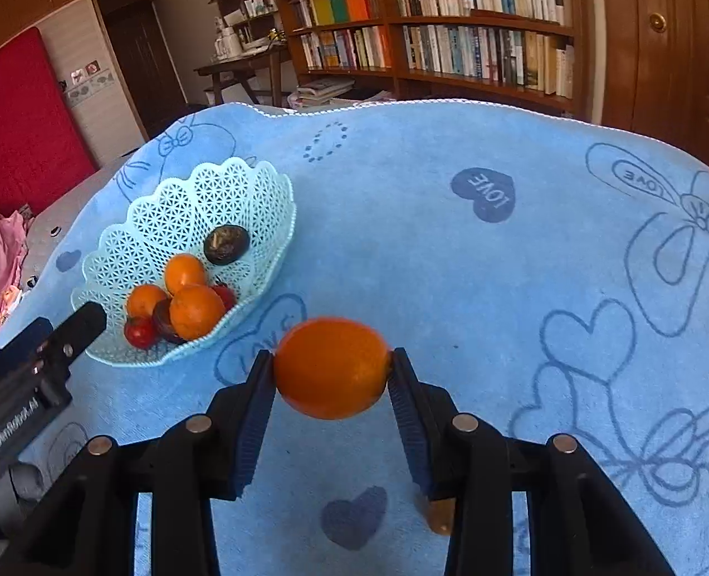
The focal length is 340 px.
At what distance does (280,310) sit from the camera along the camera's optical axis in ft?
0.801

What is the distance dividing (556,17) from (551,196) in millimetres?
989

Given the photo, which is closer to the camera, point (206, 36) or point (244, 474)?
point (244, 474)

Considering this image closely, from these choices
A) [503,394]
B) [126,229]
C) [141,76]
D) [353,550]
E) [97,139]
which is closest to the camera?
[353,550]

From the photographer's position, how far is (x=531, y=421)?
16.2cm

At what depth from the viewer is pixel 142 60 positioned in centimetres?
351.7

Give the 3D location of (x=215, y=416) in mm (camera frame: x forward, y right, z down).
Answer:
(79, -35, 34)

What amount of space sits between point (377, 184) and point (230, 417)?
288 mm

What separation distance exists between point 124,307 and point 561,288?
357 millimetres

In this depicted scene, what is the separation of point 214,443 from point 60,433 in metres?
0.258

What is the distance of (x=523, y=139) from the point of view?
1.081ft

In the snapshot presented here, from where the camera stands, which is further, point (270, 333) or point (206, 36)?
point (206, 36)

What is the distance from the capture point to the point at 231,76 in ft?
8.417

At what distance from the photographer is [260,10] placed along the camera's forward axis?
173.6 centimetres

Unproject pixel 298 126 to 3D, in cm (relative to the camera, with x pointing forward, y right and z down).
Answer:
(43.1, -7.5, -22.2)

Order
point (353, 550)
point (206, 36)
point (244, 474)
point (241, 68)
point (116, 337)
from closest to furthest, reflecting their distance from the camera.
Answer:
point (244, 474) → point (353, 550) → point (116, 337) → point (241, 68) → point (206, 36)

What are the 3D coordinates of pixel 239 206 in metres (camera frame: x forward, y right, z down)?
(0.308, -0.110, -0.077)

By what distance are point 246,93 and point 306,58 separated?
1268 mm

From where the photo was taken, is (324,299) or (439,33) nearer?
(324,299)

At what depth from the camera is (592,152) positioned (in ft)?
0.980

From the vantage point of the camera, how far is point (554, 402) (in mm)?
165

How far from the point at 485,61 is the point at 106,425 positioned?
143.1cm

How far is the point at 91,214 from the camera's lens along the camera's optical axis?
1.060ft
